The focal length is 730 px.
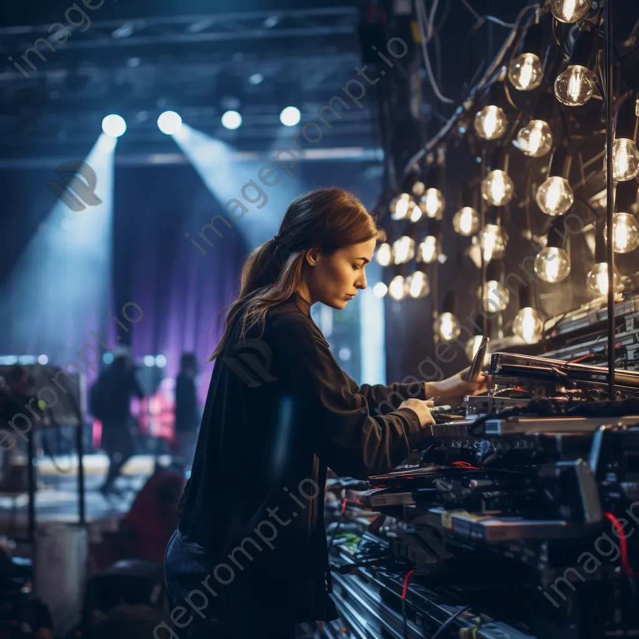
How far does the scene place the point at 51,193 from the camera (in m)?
13.1

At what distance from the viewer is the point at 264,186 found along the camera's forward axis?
41.6 ft

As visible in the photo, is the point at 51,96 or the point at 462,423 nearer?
the point at 462,423

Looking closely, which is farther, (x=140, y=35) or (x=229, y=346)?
(x=140, y=35)

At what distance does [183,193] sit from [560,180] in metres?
11.6

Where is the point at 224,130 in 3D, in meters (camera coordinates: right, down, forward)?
(-1.51, -3.03, 11.70)

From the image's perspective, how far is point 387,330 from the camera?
249 inches

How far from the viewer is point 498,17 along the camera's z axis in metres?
4.06

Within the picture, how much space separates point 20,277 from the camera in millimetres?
13664

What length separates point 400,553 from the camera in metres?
2.00

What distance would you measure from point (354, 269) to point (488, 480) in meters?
0.66

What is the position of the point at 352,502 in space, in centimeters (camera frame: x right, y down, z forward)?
(11, 58, 231)

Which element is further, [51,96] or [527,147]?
[51,96]

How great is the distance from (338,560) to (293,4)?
250 inches

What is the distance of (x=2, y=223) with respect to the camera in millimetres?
13266

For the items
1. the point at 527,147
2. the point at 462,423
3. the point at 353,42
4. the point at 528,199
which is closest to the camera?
the point at 462,423

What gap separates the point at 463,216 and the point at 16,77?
27.7ft

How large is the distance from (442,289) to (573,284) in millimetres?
1721

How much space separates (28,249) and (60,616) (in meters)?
10.6

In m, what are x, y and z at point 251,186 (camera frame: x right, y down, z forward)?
(-1.13, -2.21, 12.17)

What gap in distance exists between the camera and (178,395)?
9.09m

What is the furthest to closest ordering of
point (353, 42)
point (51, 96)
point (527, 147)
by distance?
point (51, 96) > point (353, 42) > point (527, 147)

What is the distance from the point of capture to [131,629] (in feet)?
11.3
